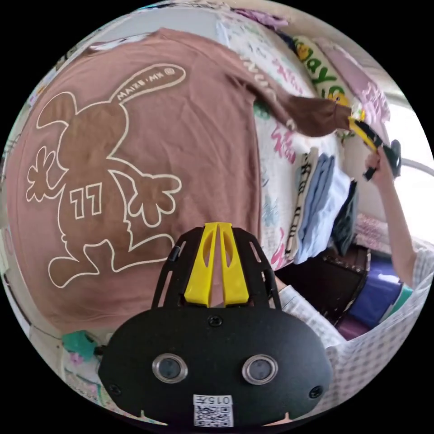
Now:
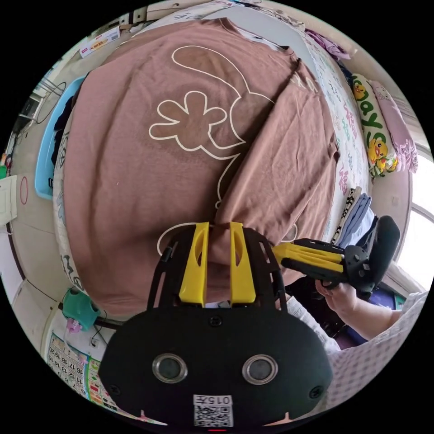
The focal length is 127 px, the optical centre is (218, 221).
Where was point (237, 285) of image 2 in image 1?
moved
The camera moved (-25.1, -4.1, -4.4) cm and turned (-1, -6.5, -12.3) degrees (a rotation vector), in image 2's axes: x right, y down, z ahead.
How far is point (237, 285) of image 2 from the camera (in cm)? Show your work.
In image 1: it moved, so can't triangulate
Depth ≈ 6.8 cm
